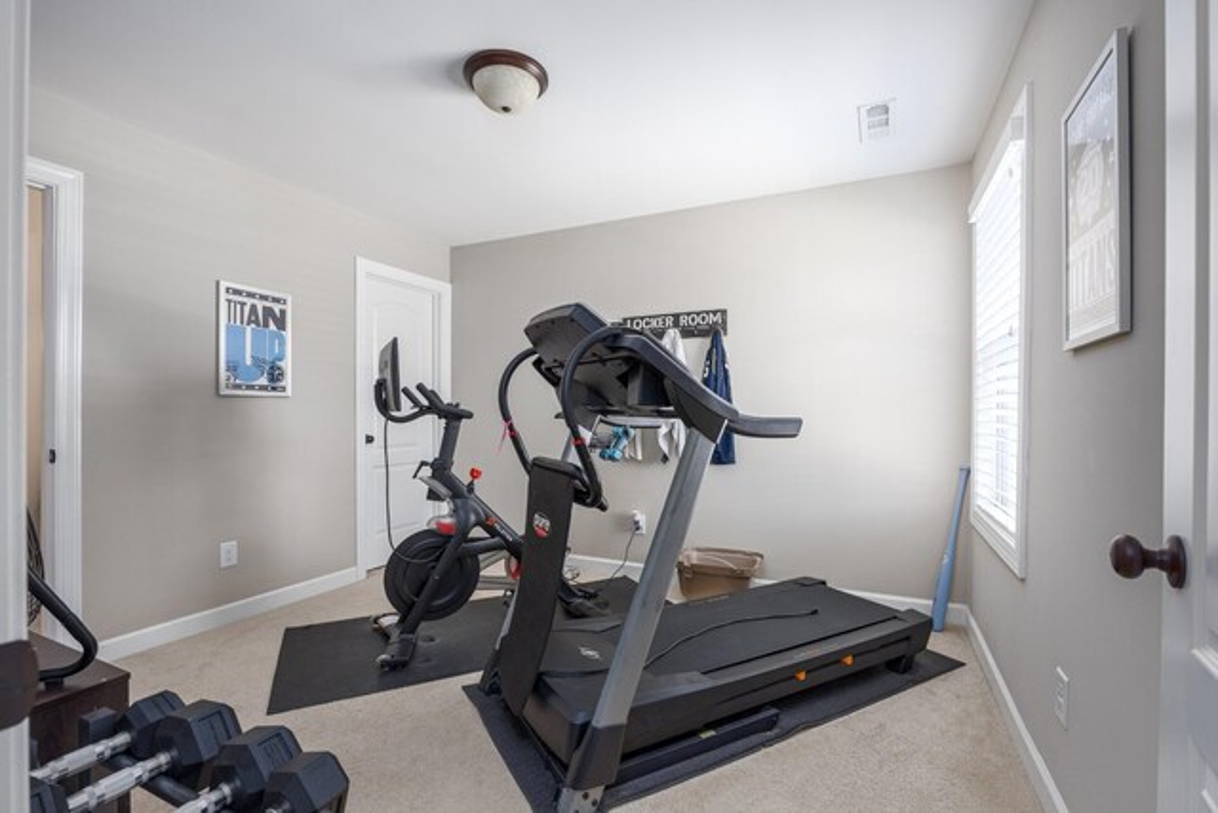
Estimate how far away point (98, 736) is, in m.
0.878
